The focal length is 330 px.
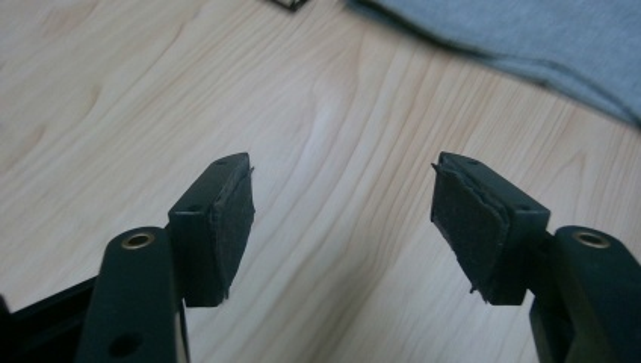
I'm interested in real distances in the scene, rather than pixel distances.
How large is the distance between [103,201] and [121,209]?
10 millimetres

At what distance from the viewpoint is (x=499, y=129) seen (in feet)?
0.55

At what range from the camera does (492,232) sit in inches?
2.98

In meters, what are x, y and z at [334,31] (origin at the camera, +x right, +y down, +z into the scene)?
(0.009, -0.093, 0.203)

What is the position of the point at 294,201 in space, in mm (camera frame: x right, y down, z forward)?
(-12, 9, 149)

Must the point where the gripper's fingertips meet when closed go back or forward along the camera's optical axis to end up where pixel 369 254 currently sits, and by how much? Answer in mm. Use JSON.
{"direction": "forward", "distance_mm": 26}

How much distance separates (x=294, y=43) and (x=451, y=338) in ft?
0.57

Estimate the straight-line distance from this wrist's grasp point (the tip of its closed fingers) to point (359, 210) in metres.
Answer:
0.04

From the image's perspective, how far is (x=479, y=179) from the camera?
8.5 cm

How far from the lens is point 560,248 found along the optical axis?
2.60 inches

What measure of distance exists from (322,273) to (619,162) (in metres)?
0.16

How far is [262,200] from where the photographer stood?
14.9 centimetres

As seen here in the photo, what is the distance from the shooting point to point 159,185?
152 millimetres

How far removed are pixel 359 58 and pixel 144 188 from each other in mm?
135

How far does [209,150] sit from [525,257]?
0.14m

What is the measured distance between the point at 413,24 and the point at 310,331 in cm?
18.1

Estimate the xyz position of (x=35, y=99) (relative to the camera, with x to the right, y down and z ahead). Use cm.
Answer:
(-15.3, -4.4, 17.5)

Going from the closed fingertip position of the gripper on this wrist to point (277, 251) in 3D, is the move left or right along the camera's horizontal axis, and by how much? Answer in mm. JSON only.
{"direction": "left", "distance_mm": 28}

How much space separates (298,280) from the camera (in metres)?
0.13

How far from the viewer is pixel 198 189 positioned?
3.27 inches

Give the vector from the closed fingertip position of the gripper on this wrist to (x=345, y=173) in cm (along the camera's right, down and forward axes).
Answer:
(0.2, -0.6, 4.4)

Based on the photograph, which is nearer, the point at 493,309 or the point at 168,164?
the point at 493,309

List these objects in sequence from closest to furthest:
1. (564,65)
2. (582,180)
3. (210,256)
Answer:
(210,256), (582,180), (564,65)

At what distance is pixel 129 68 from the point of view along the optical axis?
7.31 inches

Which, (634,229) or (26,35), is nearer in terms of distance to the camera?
(634,229)

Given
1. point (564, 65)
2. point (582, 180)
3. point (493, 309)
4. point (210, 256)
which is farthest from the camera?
point (564, 65)

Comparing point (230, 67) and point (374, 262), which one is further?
point (230, 67)
